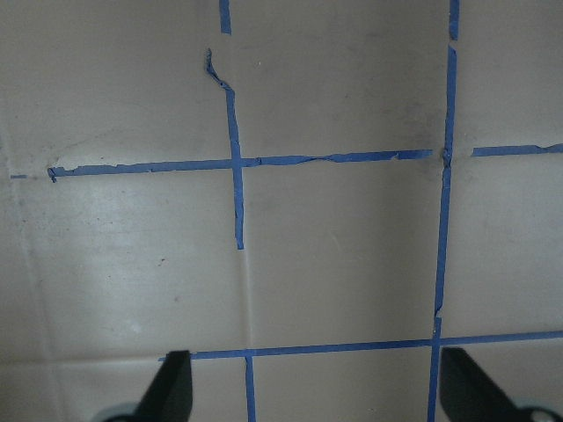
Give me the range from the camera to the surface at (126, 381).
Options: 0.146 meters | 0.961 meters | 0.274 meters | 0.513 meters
0.513 meters
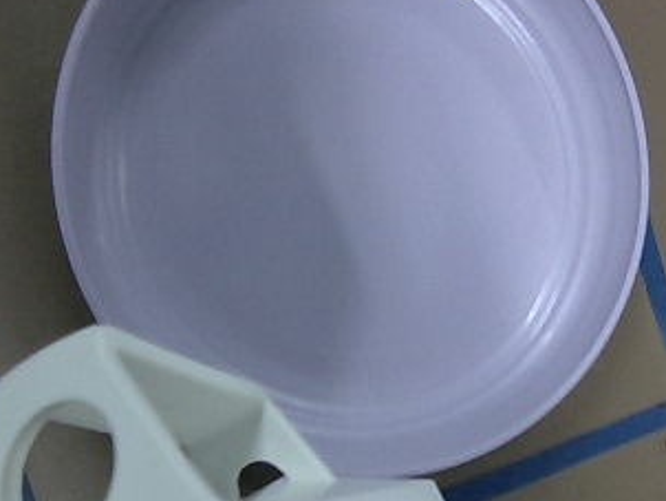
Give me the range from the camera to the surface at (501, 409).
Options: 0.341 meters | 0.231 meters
0.341 meters
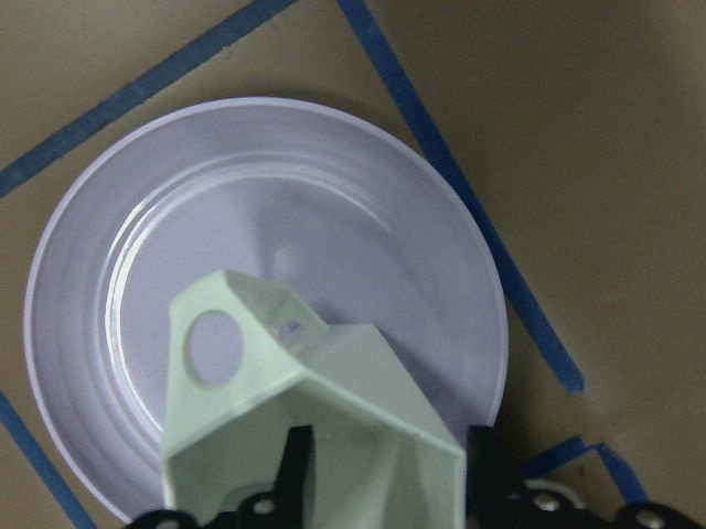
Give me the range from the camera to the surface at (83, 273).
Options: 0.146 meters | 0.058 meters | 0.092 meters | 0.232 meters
0.232 meters
